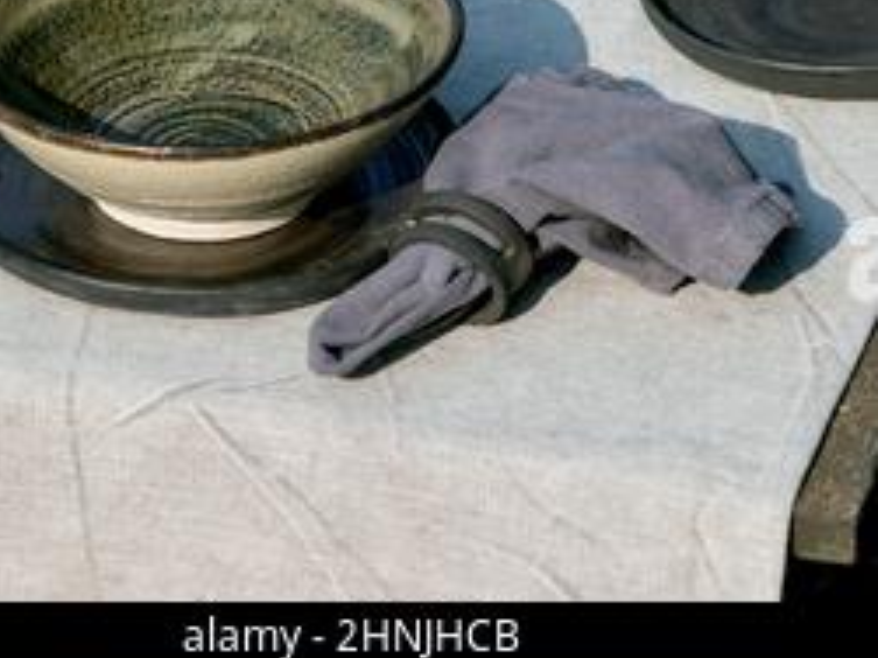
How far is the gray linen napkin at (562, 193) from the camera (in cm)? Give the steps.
Opposite edges: (310, 328), (796, 217)
Actual span ~ 28.7 cm
Apparent span = sqrt((796 - 310)**2 + (328 - 217)**2) = 499 px
Focal length ~ 3360 px
Distance = focal length * actual span / apparent span = 3360 * 28.7 / 499 = 193.3 cm
